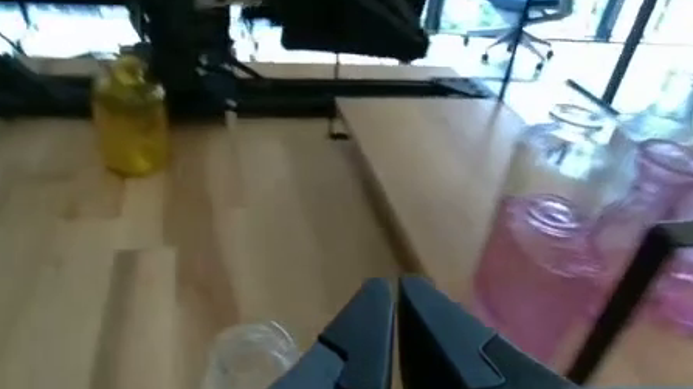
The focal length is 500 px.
In three-dimensional space, how far apart are the surface at (x=468, y=240) and the surface at (x=521, y=236)? approx 0.106 meters
Okay, the surface at (x=487, y=112) versus the surface at (x=468, y=240): which one's closer to the camera? Should be the surface at (x=468, y=240).
Check whether the distance from the camera to the surface at (x=631, y=185) is below 0.2 meters. No.
The surface at (x=129, y=186) and the surface at (x=631, y=185): distance? roughly 0.385 meters
Depth reading at the surface at (x=540, y=304)? It's about 0.253 meters away.
